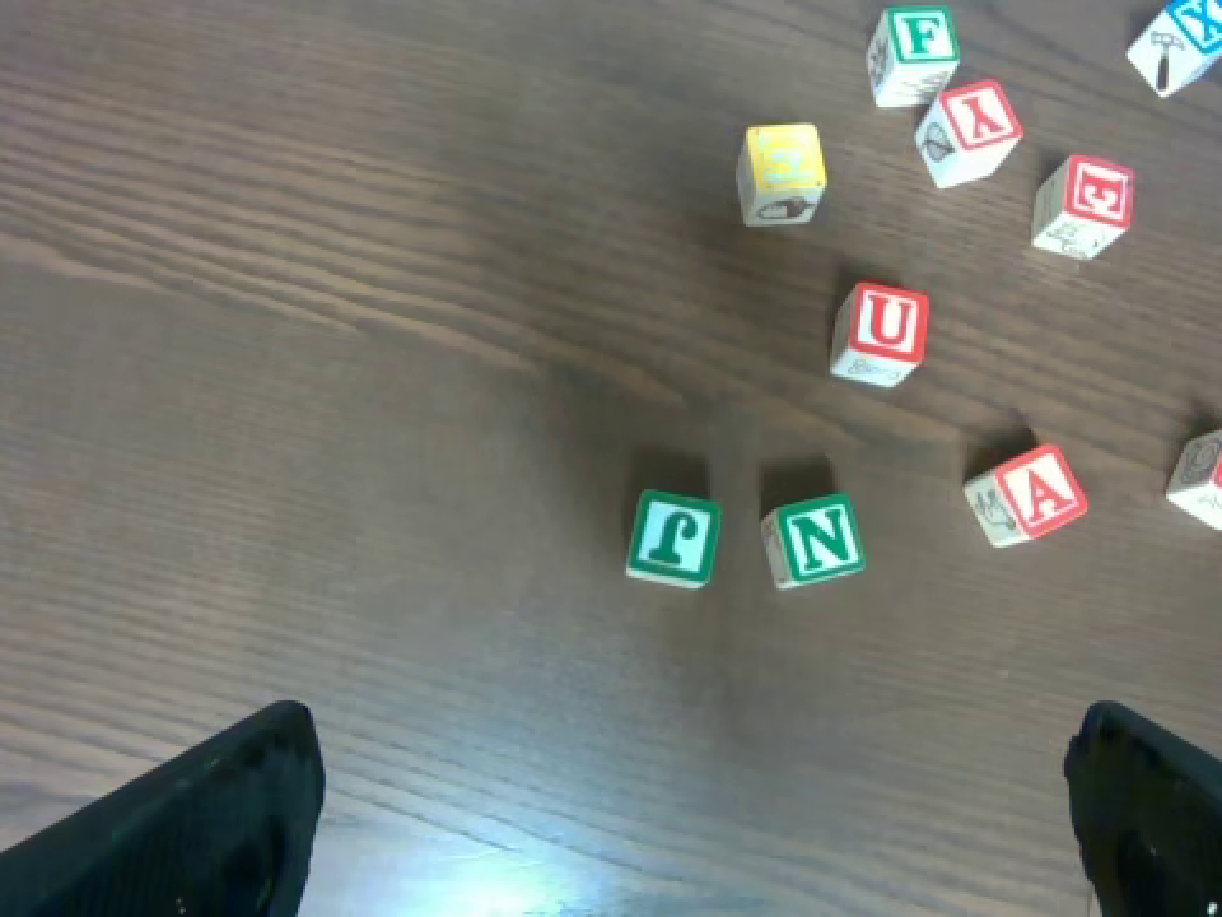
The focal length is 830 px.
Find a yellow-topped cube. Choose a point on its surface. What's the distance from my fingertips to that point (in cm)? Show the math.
Where the fingertips would meet: at (677, 753), depth ≈ 9.5 cm
Yellow-topped cube: at (780, 174), depth ≈ 34.6 cm
Ahead = object depth − fingertip depth = 34.6 − 9.5 = 25.1 cm
Right of the fingertips ≈ 4.0 cm
Down from the fingertips ≈ -15.3 cm
Distance = √(ahead² + right² + down²) = √(25.1² + 4.0² + (-15.3)²) = 29.7 cm
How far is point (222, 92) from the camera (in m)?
0.362
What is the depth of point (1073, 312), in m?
0.376
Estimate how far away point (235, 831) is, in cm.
8.0
